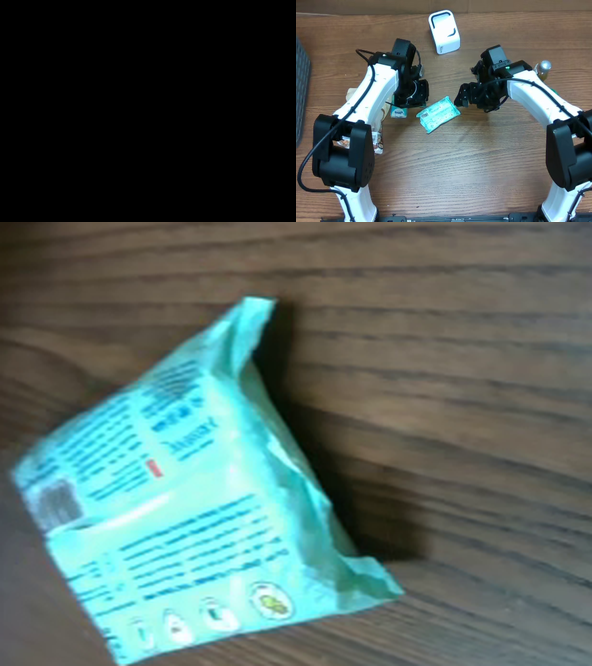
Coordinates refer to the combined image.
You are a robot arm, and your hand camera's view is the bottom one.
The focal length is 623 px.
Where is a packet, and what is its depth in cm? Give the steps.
Location: (182, 519)
Edge pixels: (139, 379), (251, 631)
Apparent span = √((251 - 139)² + (631 - 379)²) = 276 px
True span ≈ 7.0 cm
Distance from the camera = focal length × true span / apparent span = 623 × 7.0 / 276 = 15.8 cm
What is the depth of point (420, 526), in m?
0.154
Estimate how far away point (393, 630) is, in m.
0.169
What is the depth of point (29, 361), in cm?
20.8
